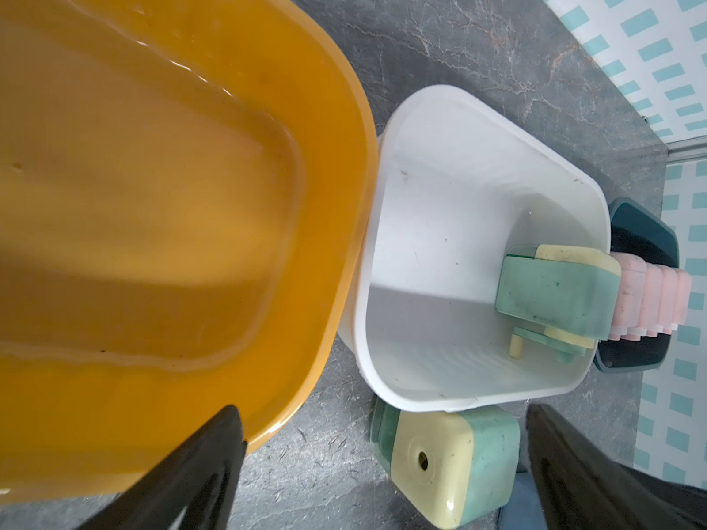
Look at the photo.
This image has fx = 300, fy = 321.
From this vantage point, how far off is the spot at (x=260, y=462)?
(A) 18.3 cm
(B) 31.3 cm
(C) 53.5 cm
A
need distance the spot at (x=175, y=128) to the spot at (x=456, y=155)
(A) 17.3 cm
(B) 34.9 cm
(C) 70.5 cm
A
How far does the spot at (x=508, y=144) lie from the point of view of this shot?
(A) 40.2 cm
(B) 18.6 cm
B
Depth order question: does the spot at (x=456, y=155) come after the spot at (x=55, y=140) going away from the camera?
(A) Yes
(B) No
A
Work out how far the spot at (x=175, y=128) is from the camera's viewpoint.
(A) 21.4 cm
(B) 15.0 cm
B
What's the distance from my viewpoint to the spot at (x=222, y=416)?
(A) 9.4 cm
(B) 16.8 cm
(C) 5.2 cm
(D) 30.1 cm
A
